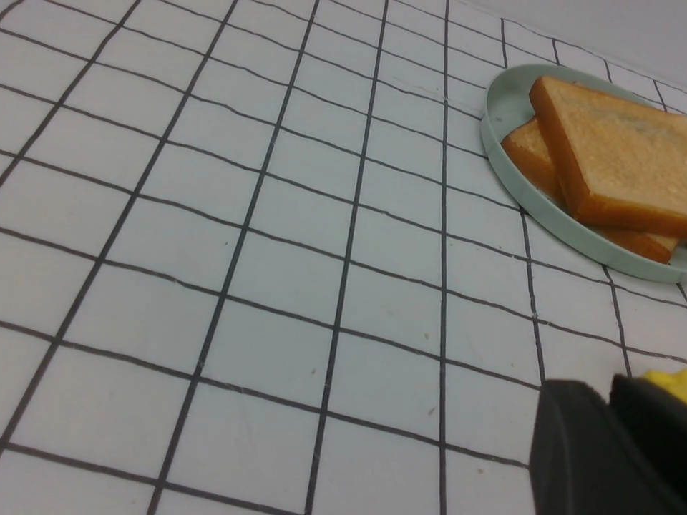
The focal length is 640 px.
(1) Say the depth of the spot at (233, 225). Round it.
Solution: 27 cm.
(2) Tell me how far into the scene the spot at (335, 117) sits, measured from the camera. Round it.
Solution: 35 cm.
(3) If I'm looking through this camera, how far away is the spot at (612, 439)? Round it.
Solution: 9 cm.
(4) From where this photo was taken, how far away is the spot at (435, 448)? Round it.
Solution: 23 cm.
